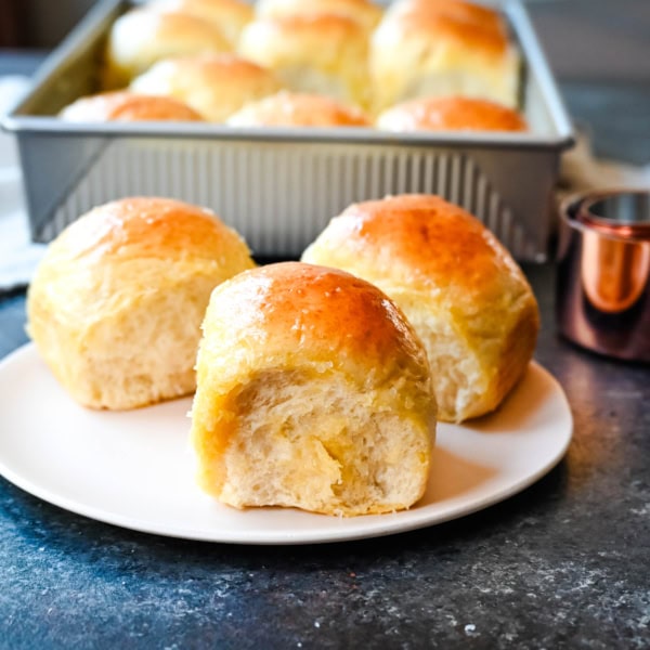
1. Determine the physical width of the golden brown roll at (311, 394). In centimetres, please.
The estimated width of the golden brown roll at (311, 394) is 6.9 centimeters.
